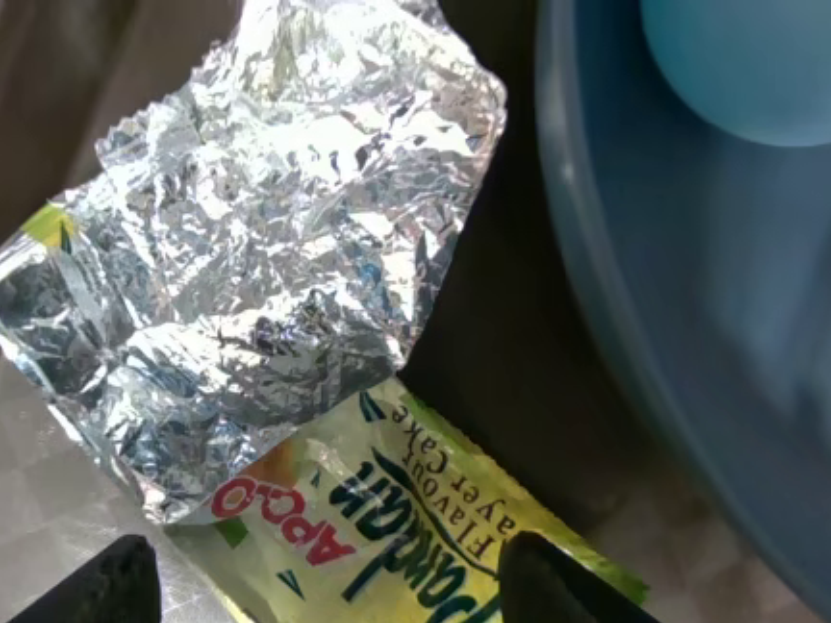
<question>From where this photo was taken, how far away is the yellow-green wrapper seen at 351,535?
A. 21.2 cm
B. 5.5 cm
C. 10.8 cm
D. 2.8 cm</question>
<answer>C.</answer>
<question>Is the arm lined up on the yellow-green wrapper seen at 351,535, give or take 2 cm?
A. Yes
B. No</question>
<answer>A.</answer>
